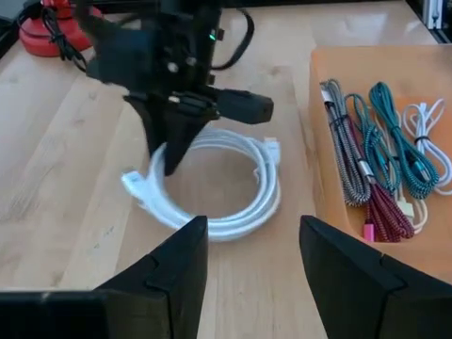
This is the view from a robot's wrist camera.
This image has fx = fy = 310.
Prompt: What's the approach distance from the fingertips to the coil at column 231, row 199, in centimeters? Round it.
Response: About 19 centimeters along the axis.

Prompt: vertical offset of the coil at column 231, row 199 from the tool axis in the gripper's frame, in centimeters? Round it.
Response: It's 8 centimeters down in the gripper's frame.

